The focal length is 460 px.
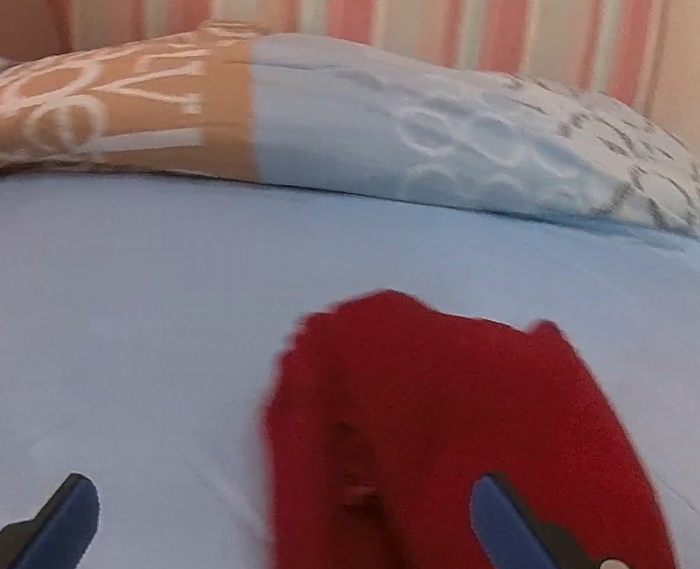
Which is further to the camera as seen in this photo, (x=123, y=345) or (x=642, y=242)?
(x=642, y=242)

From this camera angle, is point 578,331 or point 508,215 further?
point 508,215

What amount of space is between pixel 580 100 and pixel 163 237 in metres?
0.963

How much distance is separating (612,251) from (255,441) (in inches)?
22.95

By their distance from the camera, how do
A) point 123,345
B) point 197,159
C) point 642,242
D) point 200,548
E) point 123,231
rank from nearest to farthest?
point 200,548
point 123,345
point 123,231
point 197,159
point 642,242

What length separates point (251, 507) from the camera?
0.231m

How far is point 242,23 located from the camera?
4.102ft

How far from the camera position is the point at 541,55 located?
1.384 m

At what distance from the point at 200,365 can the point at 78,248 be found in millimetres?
245

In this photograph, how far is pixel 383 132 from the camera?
23.24 inches

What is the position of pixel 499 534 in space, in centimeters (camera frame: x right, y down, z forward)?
(3.8, 5.8, 9.3)

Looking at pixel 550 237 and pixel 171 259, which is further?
pixel 550 237

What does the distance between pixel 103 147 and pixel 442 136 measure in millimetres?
480

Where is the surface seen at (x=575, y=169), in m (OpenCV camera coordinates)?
(0.346, -0.181, 0.621)

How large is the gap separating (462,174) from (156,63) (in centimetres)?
47.8

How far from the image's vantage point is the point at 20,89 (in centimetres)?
55.6

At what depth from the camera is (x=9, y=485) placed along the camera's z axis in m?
0.203

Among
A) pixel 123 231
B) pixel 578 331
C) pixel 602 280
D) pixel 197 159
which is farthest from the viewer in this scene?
pixel 197 159

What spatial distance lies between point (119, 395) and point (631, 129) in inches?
42.30

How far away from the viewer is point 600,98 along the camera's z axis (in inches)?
49.13

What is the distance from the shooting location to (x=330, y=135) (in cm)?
58.3

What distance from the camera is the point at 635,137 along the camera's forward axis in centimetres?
81.6

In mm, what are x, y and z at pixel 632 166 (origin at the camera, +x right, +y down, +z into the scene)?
(506, -220, 679)
